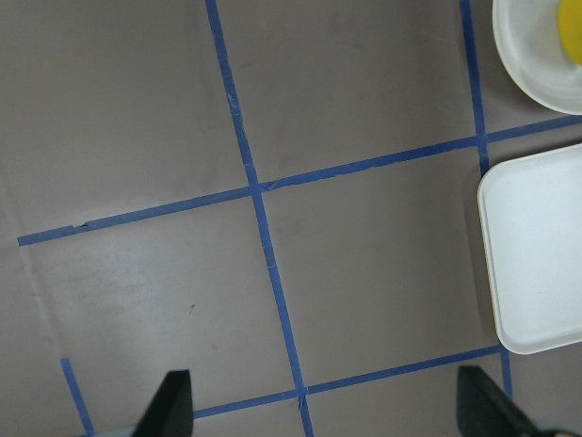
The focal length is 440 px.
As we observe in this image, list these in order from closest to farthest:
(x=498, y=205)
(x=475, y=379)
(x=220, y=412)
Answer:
(x=475, y=379) < (x=498, y=205) < (x=220, y=412)

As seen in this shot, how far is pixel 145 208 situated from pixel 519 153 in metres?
0.390

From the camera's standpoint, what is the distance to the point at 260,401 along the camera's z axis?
19.80 inches

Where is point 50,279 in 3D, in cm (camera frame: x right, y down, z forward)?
(-25.4, 6.4, 46.0)

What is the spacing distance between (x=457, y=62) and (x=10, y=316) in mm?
533

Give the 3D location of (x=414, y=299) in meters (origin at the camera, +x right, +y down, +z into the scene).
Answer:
(0.137, 0.089, 0.484)

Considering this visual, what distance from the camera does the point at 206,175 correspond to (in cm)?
44.4

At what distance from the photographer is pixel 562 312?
49.5cm

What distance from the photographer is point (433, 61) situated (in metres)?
0.430

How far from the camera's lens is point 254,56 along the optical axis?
42.1cm

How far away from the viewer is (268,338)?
0.486 meters

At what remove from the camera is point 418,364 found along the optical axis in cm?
50.2

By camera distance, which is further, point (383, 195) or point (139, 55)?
point (383, 195)

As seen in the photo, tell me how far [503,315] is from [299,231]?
25.0cm

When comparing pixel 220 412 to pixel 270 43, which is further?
pixel 220 412

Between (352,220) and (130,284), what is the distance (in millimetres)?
246

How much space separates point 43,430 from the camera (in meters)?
0.500

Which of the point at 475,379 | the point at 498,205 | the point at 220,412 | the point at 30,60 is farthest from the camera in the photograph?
the point at 220,412

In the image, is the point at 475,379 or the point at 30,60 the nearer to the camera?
the point at 475,379

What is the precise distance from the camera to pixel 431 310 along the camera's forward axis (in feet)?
1.601

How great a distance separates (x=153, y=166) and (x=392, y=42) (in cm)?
26.4

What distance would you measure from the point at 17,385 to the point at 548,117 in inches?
25.21

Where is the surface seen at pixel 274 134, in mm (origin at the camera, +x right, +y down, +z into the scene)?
(-16, -84, 438)
